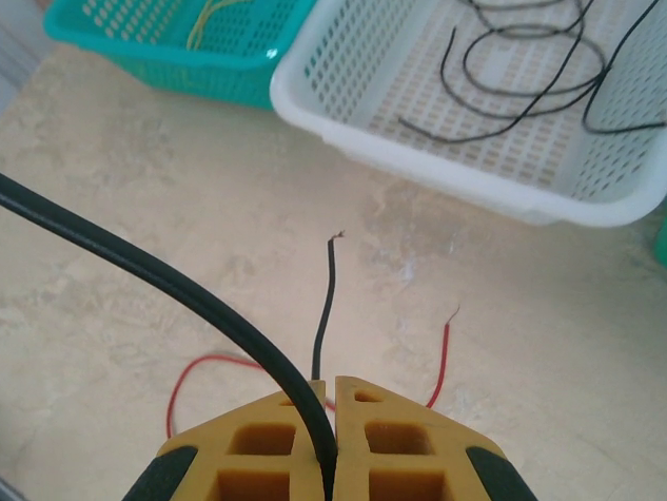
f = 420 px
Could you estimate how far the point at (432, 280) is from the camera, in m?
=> 0.343
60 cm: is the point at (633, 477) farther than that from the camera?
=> No.
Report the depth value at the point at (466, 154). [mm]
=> 367
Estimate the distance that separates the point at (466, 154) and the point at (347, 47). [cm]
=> 13.9
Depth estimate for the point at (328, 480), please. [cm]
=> 6.1
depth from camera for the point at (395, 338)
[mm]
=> 332
